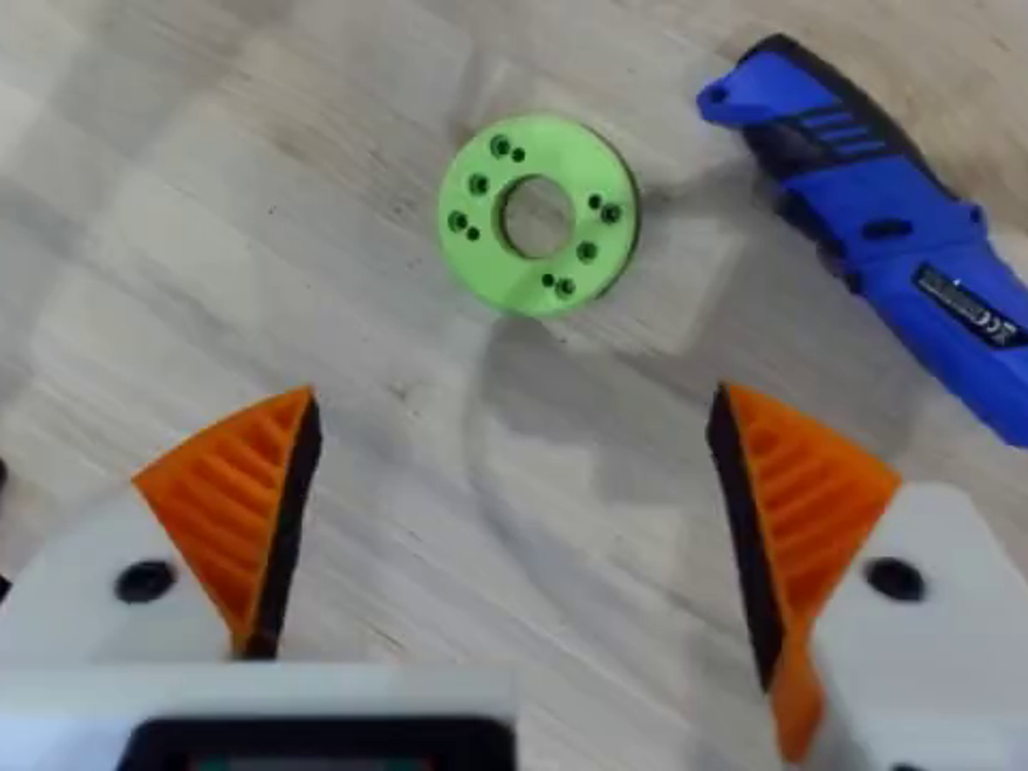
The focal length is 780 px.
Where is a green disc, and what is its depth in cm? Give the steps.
Pixel: (536, 146)
Opposite edges: (467, 145), (608, 285)
Span in the image = √((608 - 467)² + (285 - 145)²) = 199 px
Actual span ≈ 8.9 cm
Distance = focal length × actual span / span in the image = 780 × 8.9 / 199 = 34.9 cm
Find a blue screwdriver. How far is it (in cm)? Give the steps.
Pixel: (902, 236)
Opposite edges: (877, 310), (980, 210)
Span in the image = √((980 - 877)² + (310 - 210)²) = 144 px
Actual span ≈ 5.5 cm
Distance = focal length × actual span / span in the image = 780 × 5.5 / 144 = 29.8 cm
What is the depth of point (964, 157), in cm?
32.9
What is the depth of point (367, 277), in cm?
39.2
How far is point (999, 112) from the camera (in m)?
0.324
